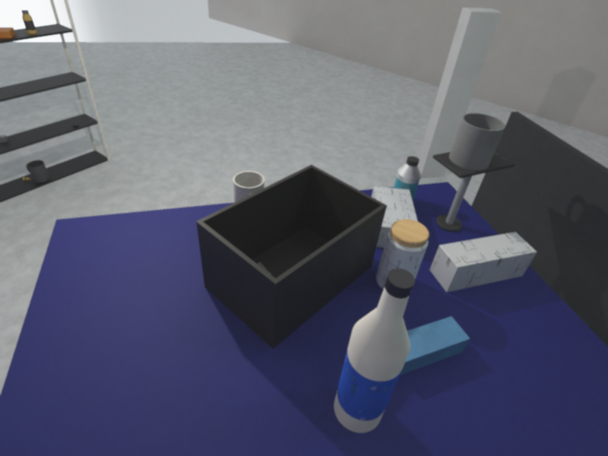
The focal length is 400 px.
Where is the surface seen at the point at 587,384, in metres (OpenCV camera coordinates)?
(0.496, 0.273, 0.692)

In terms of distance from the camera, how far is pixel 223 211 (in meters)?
0.719

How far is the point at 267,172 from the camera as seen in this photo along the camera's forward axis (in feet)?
8.353

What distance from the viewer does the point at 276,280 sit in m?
0.597

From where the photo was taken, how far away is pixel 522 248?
0.846 m

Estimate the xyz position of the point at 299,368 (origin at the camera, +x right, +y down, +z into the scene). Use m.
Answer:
(-0.007, 0.240, 0.674)

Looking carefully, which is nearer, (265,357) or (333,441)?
(333,441)

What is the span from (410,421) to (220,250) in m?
0.412

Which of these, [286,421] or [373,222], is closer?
[286,421]

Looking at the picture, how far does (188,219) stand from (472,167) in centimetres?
66.3

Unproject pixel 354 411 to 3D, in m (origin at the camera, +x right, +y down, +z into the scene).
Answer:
(0.072, 0.262, 0.565)

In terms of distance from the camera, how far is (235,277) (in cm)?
68.0

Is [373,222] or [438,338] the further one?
[373,222]

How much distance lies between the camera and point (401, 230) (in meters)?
0.750

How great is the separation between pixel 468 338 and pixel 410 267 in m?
0.161

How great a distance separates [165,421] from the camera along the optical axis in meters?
0.592

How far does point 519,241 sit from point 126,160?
2.356 m

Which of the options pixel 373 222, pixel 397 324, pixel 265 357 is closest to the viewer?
pixel 397 324

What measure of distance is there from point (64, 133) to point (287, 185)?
1.965 metres

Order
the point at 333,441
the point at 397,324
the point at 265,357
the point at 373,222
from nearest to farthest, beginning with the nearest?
the point at 397,324 < the point at 333,441 < the point at 265,357 < the point at 373,222

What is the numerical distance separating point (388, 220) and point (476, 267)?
0.695 feet

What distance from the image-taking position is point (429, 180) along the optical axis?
2.614 m

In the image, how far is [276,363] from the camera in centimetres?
67.8
